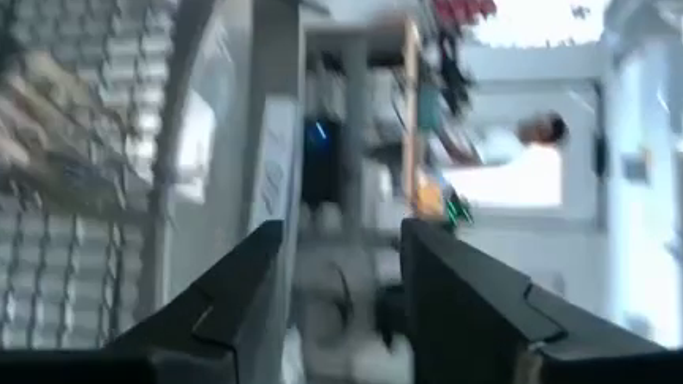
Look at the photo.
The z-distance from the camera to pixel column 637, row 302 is 3.4 meters.
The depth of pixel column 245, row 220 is 0.2 meters.
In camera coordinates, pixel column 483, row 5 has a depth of 3.6 meters.
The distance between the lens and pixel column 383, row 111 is 3.3 meters.
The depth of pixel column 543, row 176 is 3.5 meters.
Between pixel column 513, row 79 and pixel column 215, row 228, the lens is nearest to pixel column 215, row 228.
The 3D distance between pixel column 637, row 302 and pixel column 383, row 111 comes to 2.0 meters.
